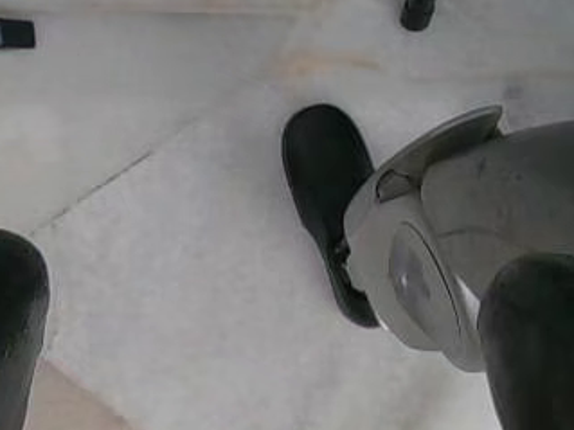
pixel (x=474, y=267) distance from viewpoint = 231 millimetres
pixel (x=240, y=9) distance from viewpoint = 546 millimetres
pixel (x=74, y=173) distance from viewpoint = 545 millimetres
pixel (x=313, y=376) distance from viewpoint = 581 millimetres
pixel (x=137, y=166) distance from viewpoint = 551 millimetres
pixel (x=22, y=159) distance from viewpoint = 538 millimetres
